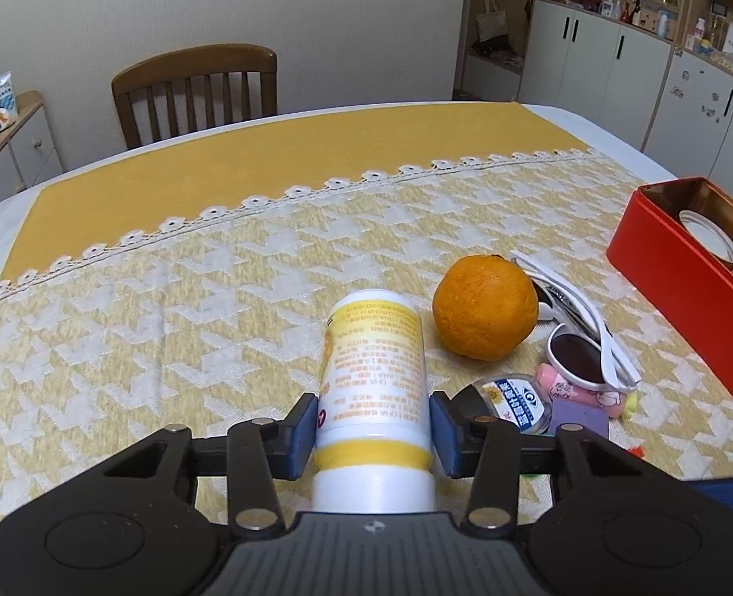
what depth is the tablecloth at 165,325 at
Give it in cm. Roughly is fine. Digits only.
21
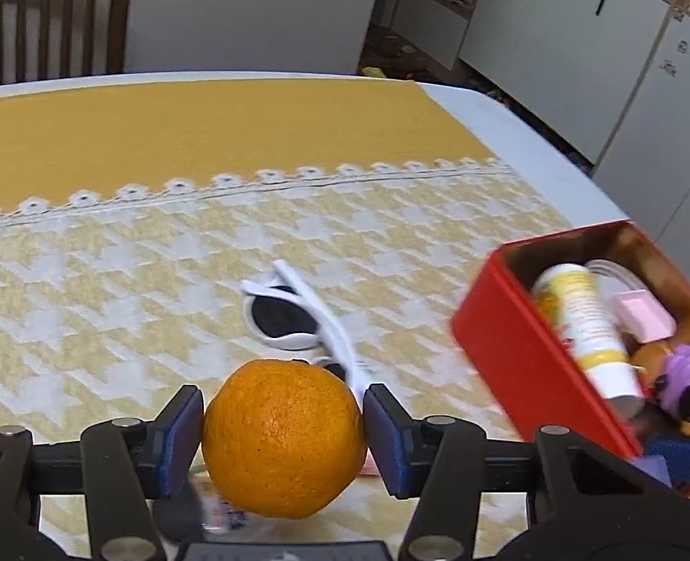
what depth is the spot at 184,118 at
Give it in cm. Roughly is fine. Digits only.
42
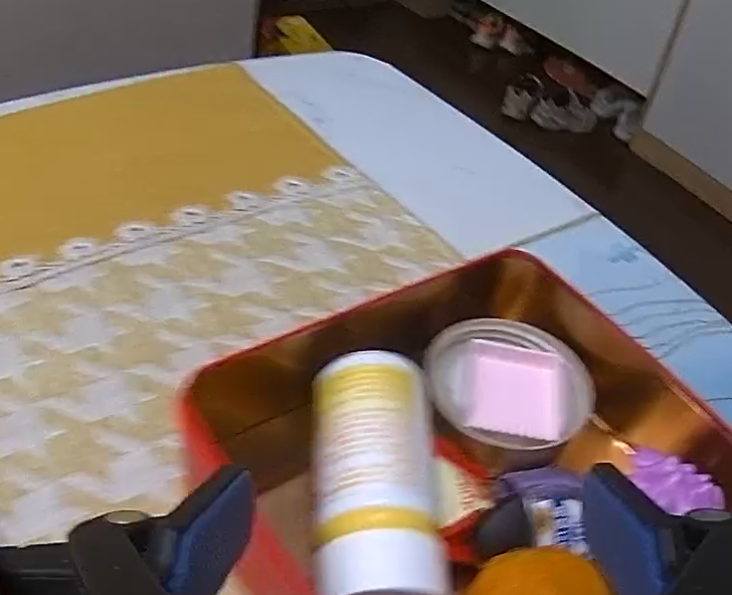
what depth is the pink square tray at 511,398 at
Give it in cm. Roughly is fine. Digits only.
31
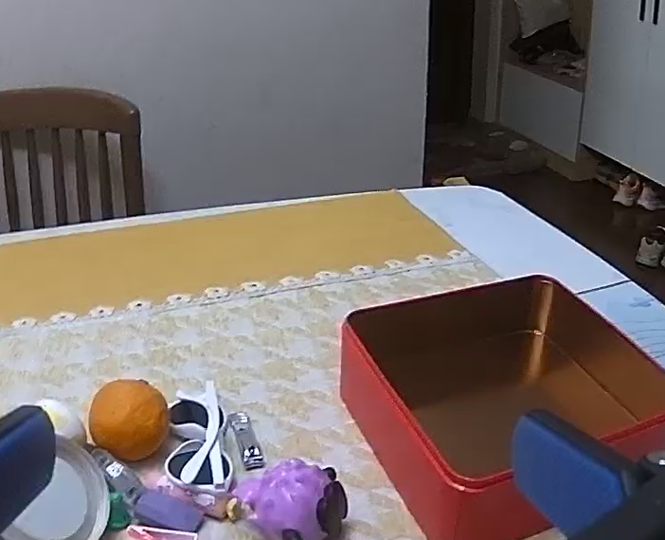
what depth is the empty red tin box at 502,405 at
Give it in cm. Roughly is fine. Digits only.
50
